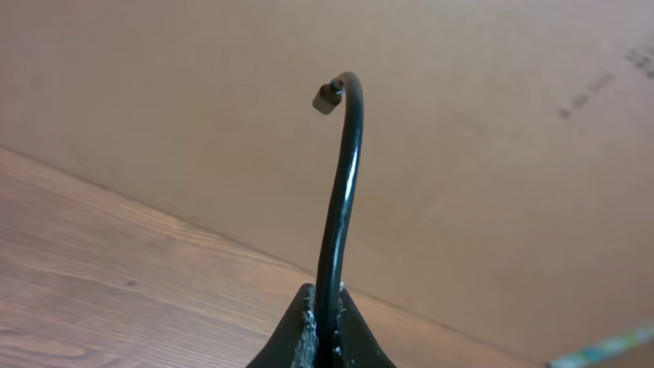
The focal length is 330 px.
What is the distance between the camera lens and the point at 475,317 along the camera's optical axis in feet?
2.628

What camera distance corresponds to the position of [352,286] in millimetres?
738

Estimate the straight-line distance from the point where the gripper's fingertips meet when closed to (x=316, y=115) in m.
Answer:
0.427

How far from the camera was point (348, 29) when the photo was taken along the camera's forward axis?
0.428m

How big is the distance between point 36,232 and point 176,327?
24.4 centimetres

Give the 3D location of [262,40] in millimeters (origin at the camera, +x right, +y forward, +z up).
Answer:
(-87, 437, 191)

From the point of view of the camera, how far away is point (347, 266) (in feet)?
2.290

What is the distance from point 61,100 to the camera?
492mm

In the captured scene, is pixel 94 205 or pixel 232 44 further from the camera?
pixel 94 205

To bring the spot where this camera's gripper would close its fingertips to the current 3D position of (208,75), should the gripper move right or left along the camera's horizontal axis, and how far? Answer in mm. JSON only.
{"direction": "left", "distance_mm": 167}

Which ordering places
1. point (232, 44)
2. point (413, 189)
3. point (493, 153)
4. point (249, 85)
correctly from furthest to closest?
point (413, 189)
point (493, 153)
point (249, 85)
point (232, 44)

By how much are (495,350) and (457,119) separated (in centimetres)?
68.9

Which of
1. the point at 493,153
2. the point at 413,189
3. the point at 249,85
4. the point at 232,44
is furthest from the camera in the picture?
the point at 413,189

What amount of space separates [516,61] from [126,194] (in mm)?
662

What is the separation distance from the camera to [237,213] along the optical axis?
0.617 m

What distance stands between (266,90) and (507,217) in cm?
48.3

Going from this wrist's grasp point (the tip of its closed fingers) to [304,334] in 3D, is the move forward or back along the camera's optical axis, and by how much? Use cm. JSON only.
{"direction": "back", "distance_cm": 3.1}

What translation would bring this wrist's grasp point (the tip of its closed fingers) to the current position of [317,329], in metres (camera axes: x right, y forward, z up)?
(-0.001, -0.021, 0.001)

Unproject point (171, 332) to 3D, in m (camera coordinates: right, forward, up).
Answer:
(-0.228, 0.479, -0.215)

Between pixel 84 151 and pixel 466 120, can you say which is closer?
pixel 466 120

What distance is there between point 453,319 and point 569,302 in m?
0.265

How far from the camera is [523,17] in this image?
1.362 ft

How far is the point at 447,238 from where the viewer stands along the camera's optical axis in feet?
2.123

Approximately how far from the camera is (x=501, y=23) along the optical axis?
42.0cm

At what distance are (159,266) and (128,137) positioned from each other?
0.700 ft

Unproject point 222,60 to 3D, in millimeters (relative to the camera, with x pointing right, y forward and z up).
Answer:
(-145, 454, 170)
